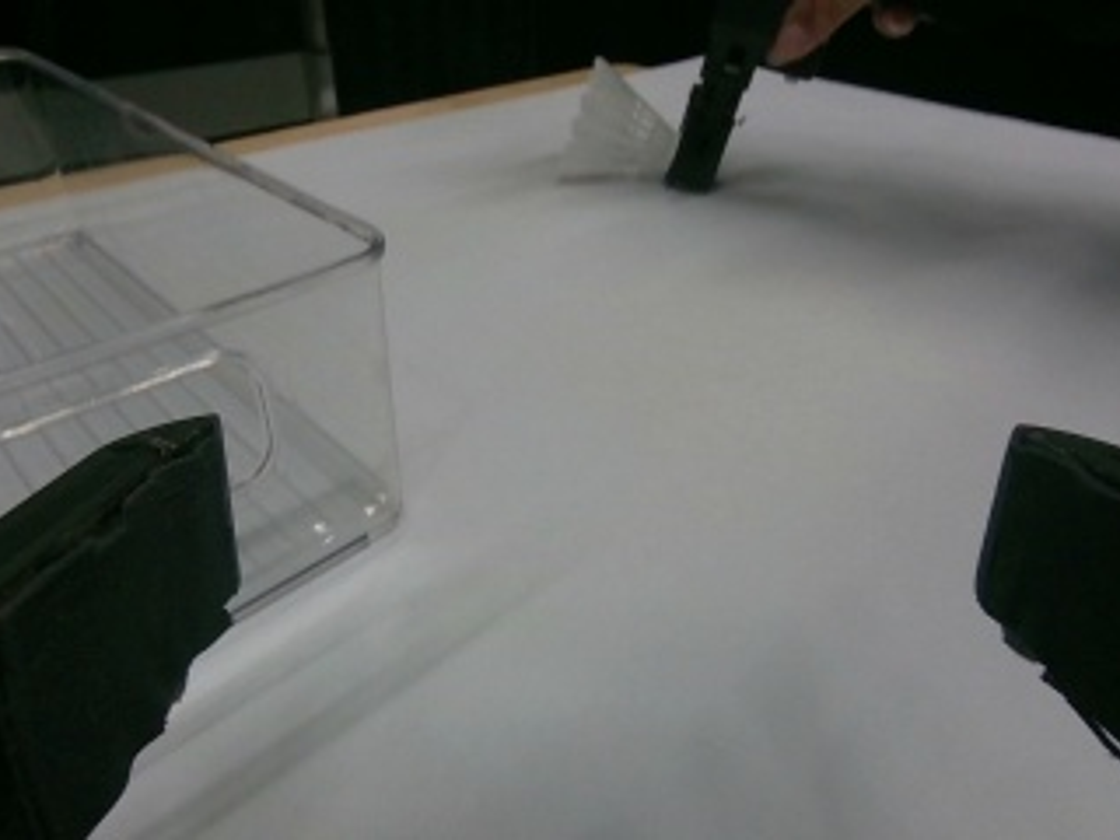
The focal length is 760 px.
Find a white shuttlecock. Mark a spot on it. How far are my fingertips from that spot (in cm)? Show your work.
Where the fingertips would meet: at (600, 471), depth ≈ 11.4 cm
White shuttlecock: at (621, 148), depth ≈ 40.4 cm
Ahead = object depth − fingertip depth = 40.4 − 11.4 = 29.0 cm
Right of the fingertips ≈ 3.6 cm
Down from the fingertips ≈ -15.2 cm
Straight-line distance = √(ahead² + right² + down²) = √(29.0² + 3.6² + (-15.2)²) = 32.9 cm
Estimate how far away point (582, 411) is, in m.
0.247
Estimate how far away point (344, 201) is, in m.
0.388
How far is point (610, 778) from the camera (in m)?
0.149
